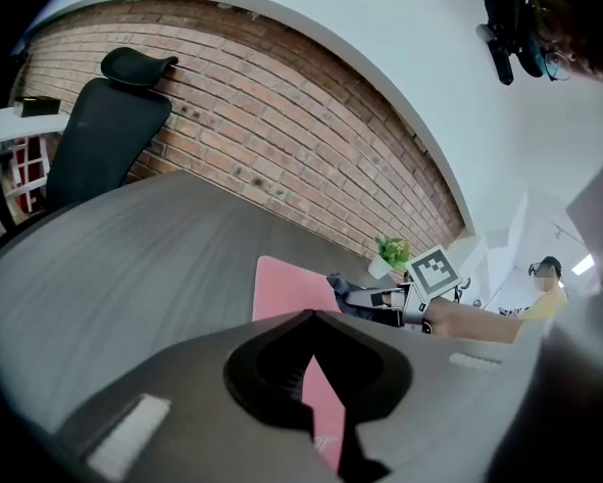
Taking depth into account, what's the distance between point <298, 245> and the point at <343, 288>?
28.0 centimetres

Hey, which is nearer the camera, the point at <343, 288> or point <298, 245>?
The point at <343, 288>

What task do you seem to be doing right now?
Possibly handling something on the pink mat

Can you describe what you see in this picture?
A black gripper is over a grey tabletop with a pink mat, a potted plant and a device bearing a square black-and-white marker, with a black chair and a brick wall behind.

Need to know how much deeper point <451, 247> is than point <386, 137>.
44.9 centimetres

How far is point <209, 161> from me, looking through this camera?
50.3 centimetres

